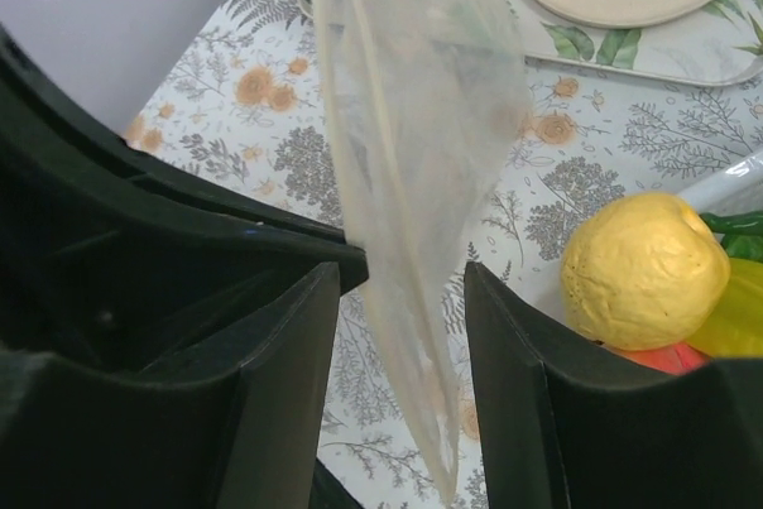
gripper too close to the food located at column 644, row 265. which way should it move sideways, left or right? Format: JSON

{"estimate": "left"}

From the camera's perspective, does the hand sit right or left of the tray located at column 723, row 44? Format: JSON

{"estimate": "left"}

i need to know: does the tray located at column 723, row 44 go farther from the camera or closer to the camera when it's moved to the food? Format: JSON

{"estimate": "closer"}

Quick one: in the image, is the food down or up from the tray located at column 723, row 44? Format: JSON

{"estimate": "down"}

